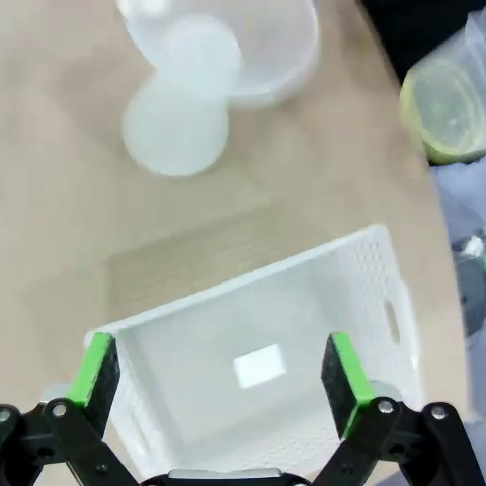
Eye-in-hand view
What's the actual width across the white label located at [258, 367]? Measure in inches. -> 2.1 inches
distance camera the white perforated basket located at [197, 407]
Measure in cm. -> 36.4 centimeters
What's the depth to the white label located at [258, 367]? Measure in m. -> 0.377 meters
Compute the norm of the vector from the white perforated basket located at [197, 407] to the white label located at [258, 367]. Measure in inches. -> 3.1 inches
